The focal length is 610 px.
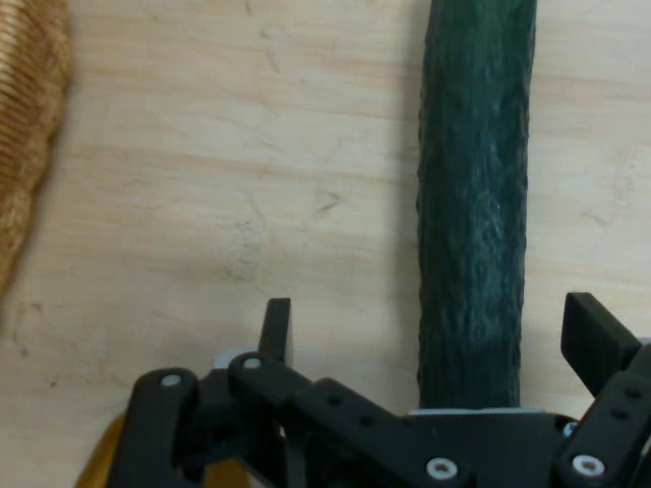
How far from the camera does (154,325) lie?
8.87 inches

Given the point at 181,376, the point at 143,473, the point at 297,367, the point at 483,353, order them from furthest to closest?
the point at 297,367, the point at 483,353, the point at 181,376, the point at 143,473

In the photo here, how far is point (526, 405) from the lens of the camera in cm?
20.9

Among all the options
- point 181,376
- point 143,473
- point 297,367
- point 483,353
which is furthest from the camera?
point 297,367

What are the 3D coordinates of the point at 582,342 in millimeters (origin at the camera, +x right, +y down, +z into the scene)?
(69, 27, 167)

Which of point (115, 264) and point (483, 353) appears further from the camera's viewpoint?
point (115, 264)

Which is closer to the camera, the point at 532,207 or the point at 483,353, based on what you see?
the point at 483,353

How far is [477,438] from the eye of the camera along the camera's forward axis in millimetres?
112

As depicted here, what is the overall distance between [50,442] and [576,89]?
0.228 metres

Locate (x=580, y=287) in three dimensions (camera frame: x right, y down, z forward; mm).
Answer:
(88, 15, 214)

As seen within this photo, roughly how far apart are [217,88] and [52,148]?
0.068m

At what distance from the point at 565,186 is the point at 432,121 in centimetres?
5.6

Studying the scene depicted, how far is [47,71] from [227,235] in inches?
3.22

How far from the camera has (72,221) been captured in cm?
23.6

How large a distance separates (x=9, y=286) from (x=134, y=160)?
67 mm

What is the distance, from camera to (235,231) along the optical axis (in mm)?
228

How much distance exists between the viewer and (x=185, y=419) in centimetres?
12.1

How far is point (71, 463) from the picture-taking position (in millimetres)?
219

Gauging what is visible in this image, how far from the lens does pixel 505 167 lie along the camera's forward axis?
0.191m

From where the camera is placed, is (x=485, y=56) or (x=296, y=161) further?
(x=296, y=161)

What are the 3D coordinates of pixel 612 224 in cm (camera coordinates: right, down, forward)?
(10.0, -0.7, 21.6)

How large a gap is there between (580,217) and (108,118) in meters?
0.180

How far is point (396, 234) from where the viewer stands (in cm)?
22.2
